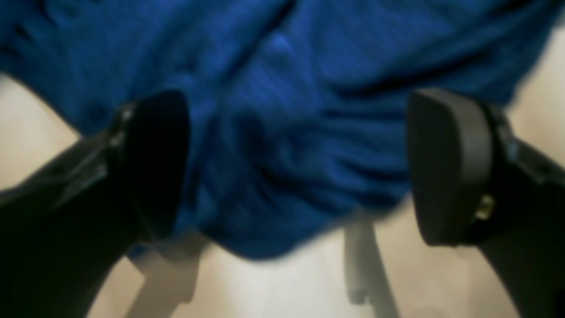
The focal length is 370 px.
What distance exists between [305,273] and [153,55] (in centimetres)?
12.8

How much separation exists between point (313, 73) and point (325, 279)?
0.312 ft

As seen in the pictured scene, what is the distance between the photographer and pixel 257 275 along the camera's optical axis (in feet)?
0.572

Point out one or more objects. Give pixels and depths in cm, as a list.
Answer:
- shirt [298, 54]: 16.3 cm

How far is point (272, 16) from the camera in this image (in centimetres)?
17.9

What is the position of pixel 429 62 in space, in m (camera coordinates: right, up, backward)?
(0.071, 0.046, -0.168)

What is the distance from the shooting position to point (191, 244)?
0.178m

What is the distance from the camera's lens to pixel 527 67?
0.561 ft

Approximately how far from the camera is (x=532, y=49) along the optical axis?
17.0cm

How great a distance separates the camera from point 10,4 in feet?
0.646

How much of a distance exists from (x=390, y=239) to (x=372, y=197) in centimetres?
2.3

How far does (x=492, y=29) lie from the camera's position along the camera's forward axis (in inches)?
6.55

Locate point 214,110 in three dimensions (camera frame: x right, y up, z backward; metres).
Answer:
(-0.031, 0.023, -0.172)

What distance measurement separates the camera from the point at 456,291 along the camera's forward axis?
0.166 m

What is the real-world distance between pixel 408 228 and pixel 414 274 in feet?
0.068
